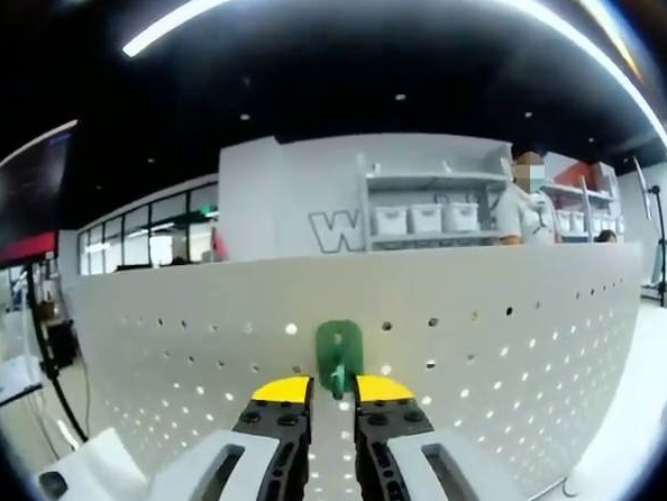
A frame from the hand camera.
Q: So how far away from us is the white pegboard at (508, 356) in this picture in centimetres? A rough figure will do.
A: The camera is separated from the white pegboard at (508, 356) by 11 centimeters.
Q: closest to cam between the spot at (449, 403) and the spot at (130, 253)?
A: For the spot at (449, 403) versus the spot at (130, 253), closer to the camera is the spot at (449, 403).
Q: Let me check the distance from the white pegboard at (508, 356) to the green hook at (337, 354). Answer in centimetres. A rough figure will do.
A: The straight-line distance between the white pegboard at (508, 356) and the green hook at (337, 354) is 11 centimeters.
